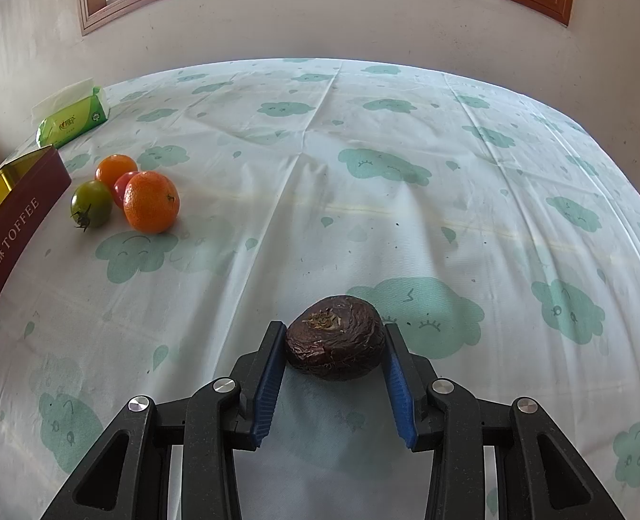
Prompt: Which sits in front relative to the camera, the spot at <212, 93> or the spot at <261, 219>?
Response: The spot at <261, 219>.

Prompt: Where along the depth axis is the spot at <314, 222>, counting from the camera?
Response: 17.4 centimeters.

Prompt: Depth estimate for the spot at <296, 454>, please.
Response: 9.5 centimeters.

